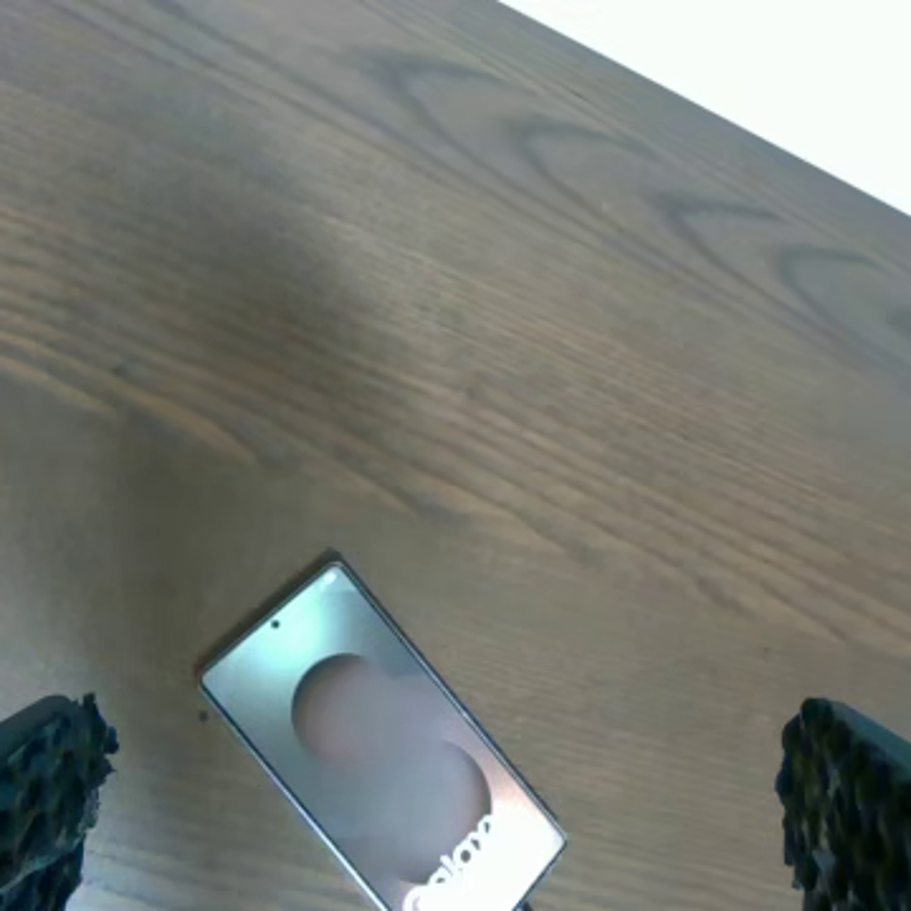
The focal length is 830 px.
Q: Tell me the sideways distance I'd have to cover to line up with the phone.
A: Left: 30 millimeters
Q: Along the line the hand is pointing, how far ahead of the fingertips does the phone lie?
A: Around 188 millimeters
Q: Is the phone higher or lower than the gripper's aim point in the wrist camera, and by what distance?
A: Down: 194 millimeters
